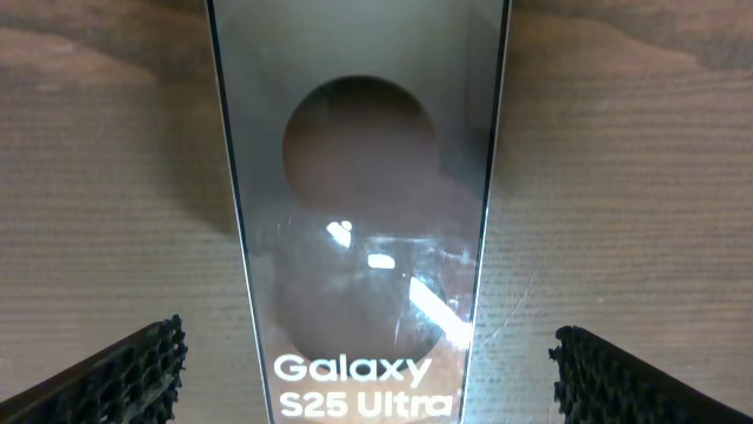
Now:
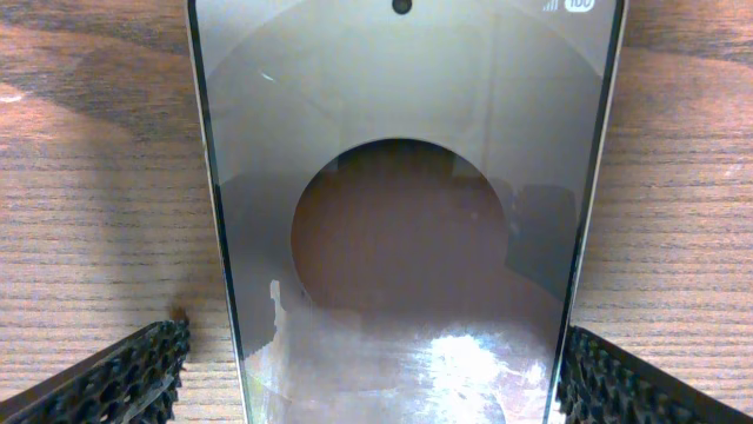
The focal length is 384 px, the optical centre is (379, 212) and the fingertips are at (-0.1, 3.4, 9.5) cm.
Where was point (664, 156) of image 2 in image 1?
[555, 93]
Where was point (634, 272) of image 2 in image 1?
[541, 183]
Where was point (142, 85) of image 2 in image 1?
[166, 38]
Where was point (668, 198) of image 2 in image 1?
[561, 126]
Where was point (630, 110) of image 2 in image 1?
[529, 59]
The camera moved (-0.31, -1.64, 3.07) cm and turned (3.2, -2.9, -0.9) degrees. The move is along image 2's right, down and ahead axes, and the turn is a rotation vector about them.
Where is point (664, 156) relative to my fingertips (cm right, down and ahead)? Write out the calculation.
Match in image 1: (555, 93)
Lens distortion: small
With the camera's turn undone = (555, 93) rotated by (-3.2, 2.9, 0.9) degrees = (578, 116)
Parallax in x = 578 - 664 = -86 px
Pixels from centre = 578 - 379 = 199 px
Depth = (focal length × move right - pixels from centre × move ahead) / parallax = (384 × (-0.31) - 199 × 3.07) / (-86) = (-119.04 - 610.93) / (-86) = -729.97 / (-86) = 8.5 cm
Right of the camera = (x - centre x) × depth / focal length = (664 - 379) × 8.5 / 384 = 6.3 cm
Down from the camera = (y - centre y) × depth / focal length = (156 - 212) × 8.5 / 384 = -1.2 cm
From the fingertips = (right, down, depth) - fingertips = (6.3, -1.2, 8.5) - (-0.1, 3.4, 9.5) = (6.4, -4.6, -1.0) cm
Would the fingertips close on that exact spot? no
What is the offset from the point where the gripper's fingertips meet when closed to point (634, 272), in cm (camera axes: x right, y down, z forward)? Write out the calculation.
Match in image 1: (541, 183)
Lens distortion: small
With the camera's turn undone = (541, 183) rotated by (-3.2, 2.9, 0.9) degrees = (564, 207)
Parallax in x = 564 - 634 = -70 px
Pixels from centre = 564 - 379 = 185 px
Depth = (focal length × move right - pixels from centre × move ahead) / parallax = (384 × (-0.31) - 185 × 3.07) / (-70) = (-119.04 - 567.95) / (-70) = -686.99 / (-70) = 9.8 cm
Right of the camera = (x - centre x) × depth / focal length = (634 - 379) × 9.8 / 384 = 6.5 cm
Down from the camera = (y - centre y) × depth / focal length = (272 - 212) × 9.8 / 384 = 1.5 cm
From the fingertips = (right, down, depth) - fingertips = (6.5, 1.5, 9.8) - (-0.1, 3.4, 9.5) = (6.6, -1.9, 0.3) cm
Would the fingertips close on that exact spot? no
